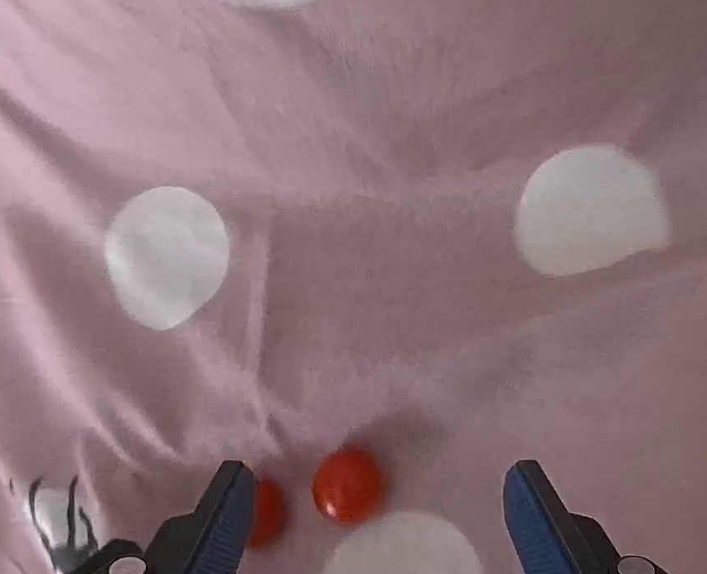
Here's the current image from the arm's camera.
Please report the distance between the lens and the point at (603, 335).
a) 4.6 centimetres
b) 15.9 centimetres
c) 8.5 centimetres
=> b
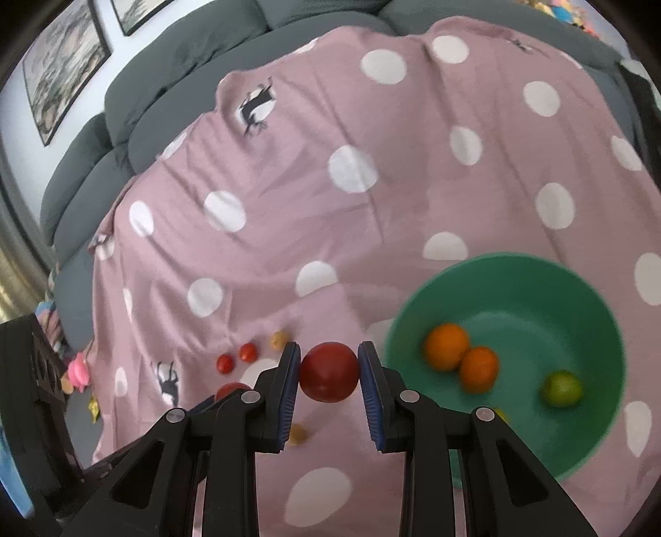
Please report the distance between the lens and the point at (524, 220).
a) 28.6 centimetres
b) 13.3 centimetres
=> a
